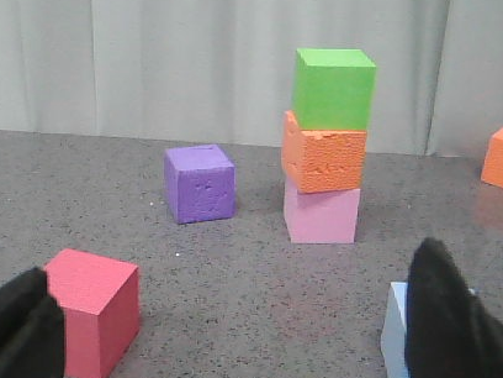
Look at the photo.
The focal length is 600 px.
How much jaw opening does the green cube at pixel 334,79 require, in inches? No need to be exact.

about 3 inches

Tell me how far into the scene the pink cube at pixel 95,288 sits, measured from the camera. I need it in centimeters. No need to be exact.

about 41 centimeters

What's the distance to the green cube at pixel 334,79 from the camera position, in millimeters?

about 519 millimeters

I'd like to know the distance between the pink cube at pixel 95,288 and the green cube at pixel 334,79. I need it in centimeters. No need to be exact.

about 26 centimeters

